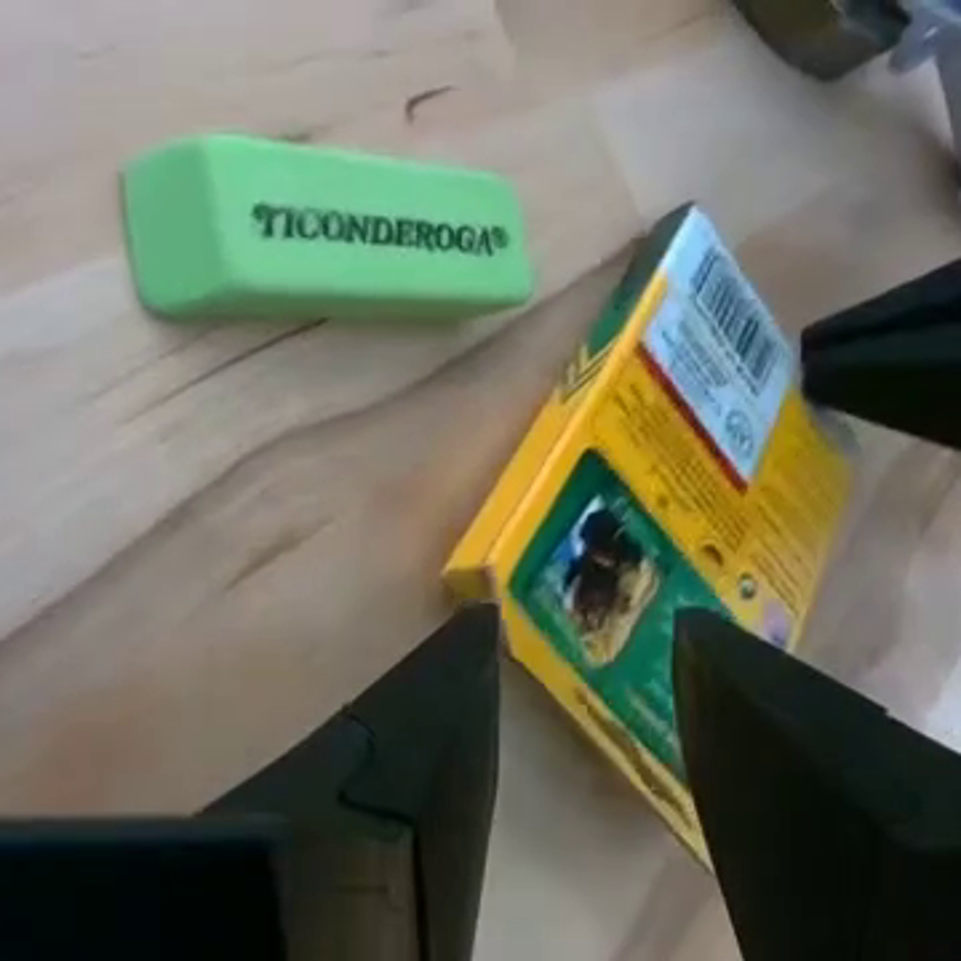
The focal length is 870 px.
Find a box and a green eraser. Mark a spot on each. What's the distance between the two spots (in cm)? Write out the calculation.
Box: pixel (666, 505), depth ≈ 15.2 cm
Green eraser: pixel (278, 228), depth ≈ 11.1 cm
Offset in the image plane ≈ 6.8 cm
Depth offset = 15.2 − 11.1 = 4.1 cm
Straight-line distance = √(offset in the image plane² + depth offset²) = √(6.8² + 4.1²) = 7.9 cm
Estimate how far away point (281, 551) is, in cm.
11.7
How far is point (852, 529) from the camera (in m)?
0.21
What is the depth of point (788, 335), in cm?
20.9
